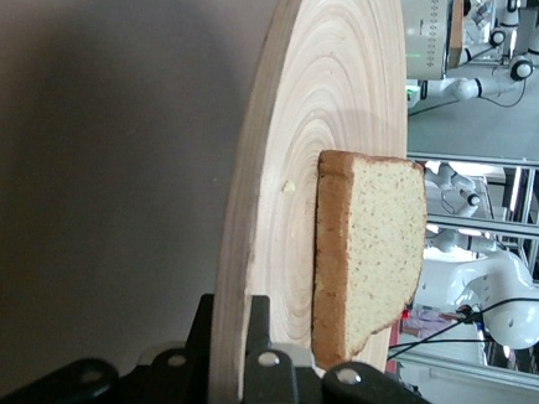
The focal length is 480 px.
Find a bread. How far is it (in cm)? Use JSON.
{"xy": [372, 197], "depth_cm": 23.4}
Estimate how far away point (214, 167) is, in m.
0.344
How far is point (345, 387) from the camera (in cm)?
10.5
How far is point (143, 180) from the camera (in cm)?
25.5
